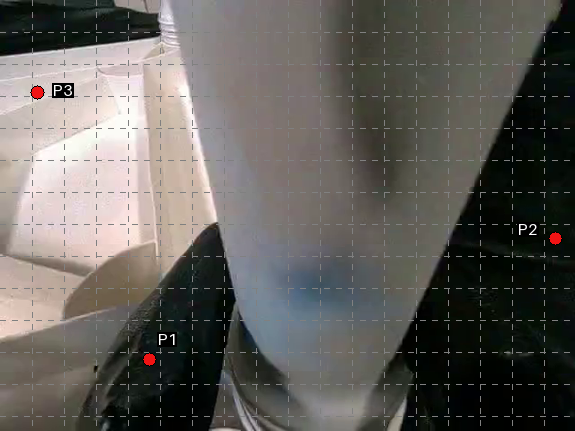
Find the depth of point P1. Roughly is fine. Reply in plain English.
Somewhere near 6 cm.

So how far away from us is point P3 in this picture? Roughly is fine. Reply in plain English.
31 cm from the camera.

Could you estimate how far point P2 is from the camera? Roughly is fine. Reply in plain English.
That's 18 cm.

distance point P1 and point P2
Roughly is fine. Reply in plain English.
roughly 20 cm

